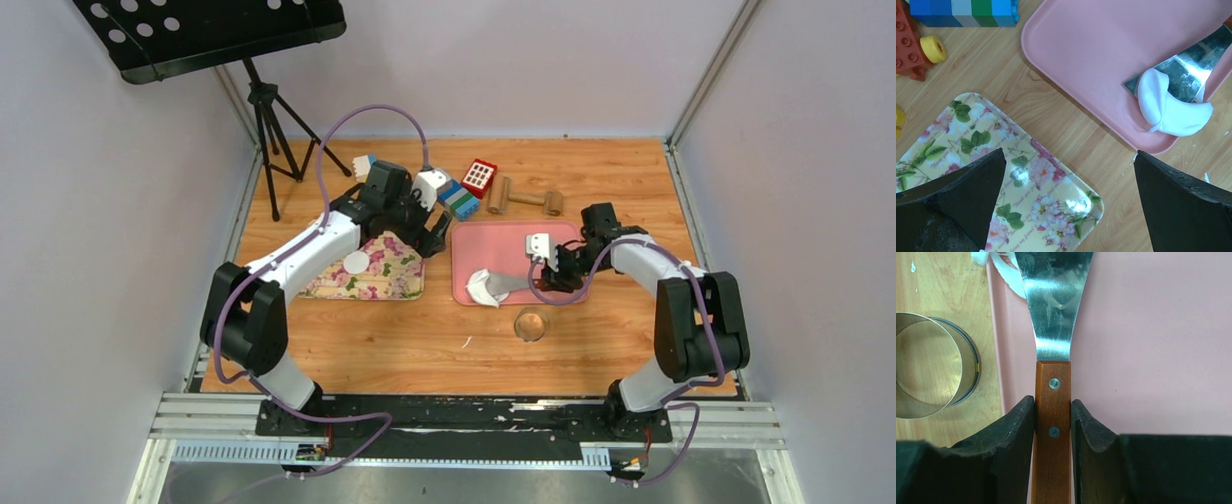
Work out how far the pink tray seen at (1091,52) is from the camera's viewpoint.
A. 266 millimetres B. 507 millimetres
A

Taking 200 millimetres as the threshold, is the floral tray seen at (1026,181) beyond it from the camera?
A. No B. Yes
B

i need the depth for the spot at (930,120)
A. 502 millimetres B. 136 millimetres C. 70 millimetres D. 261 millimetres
D

